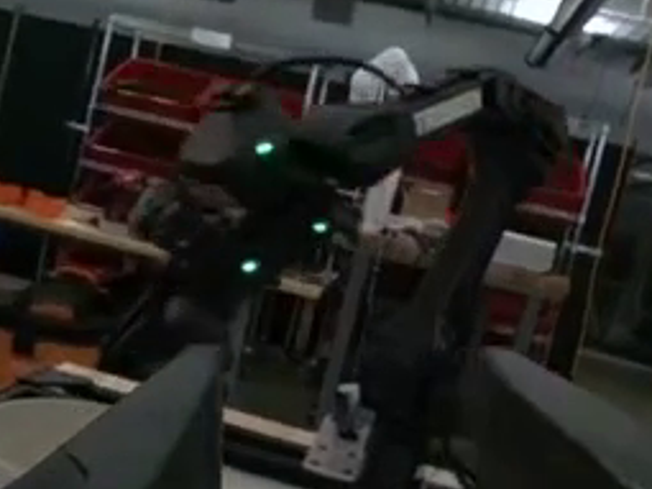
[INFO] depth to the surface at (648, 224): 4.70 m
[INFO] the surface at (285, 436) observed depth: 0.86 m
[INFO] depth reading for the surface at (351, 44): 4.62 m
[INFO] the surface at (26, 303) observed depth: 2.76 m
